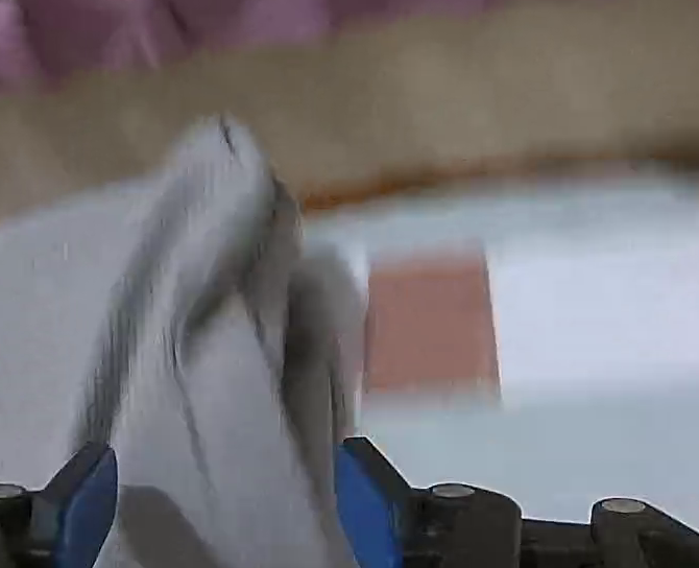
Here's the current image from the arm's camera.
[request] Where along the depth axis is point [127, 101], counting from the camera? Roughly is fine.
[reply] Looks like 12 inches.
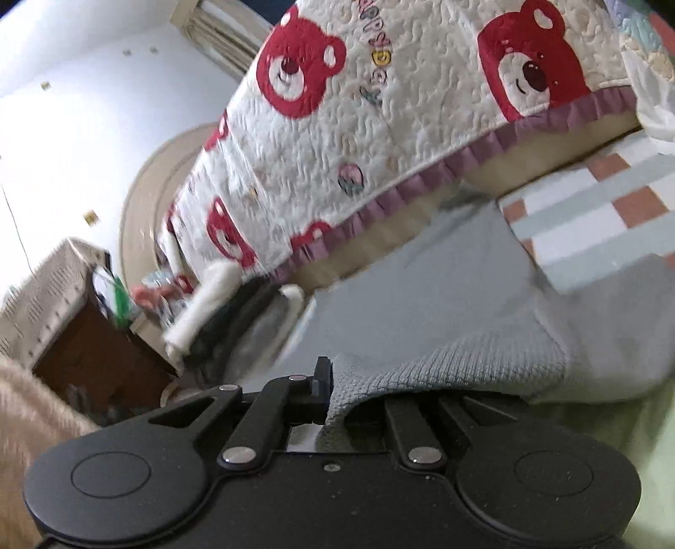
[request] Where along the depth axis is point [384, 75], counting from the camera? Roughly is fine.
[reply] Looks like 18 inches.
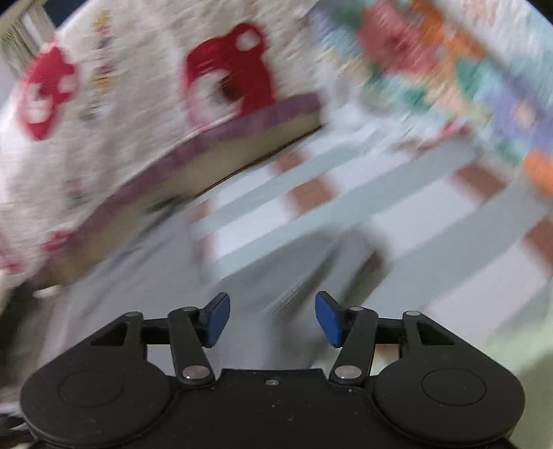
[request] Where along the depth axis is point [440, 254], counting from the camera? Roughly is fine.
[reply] Looks like 9 inches.
